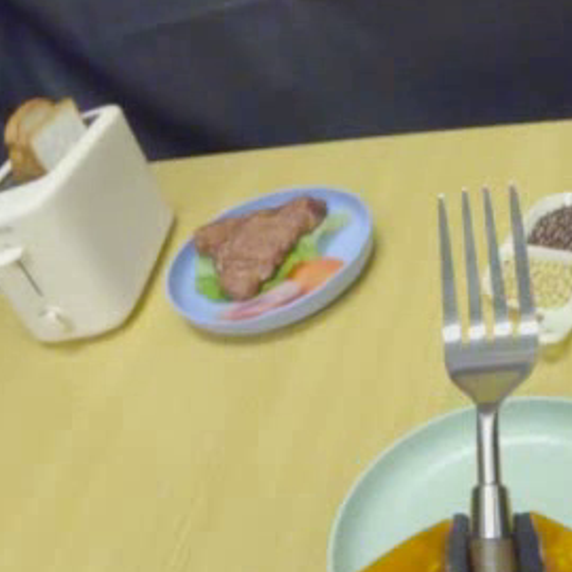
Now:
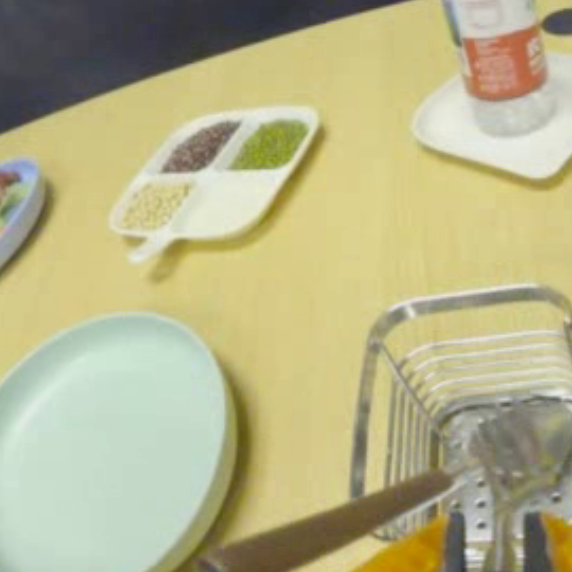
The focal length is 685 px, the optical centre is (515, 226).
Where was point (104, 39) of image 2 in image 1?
[401, 75]
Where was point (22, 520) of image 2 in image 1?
out of view
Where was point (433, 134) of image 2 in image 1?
out of view
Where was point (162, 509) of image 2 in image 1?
out of view
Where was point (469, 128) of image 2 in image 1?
out of view
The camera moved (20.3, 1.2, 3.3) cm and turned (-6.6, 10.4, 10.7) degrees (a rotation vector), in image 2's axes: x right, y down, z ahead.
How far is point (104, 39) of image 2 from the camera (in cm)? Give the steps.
In image 1: (401, 75)
Lens distortion: too large to triangulate
Depth by eye ~ 76.7 cm
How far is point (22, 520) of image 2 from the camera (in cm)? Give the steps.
In image 1: out of view, so can't triangulate
Depth by eye ~ 27.0 cm
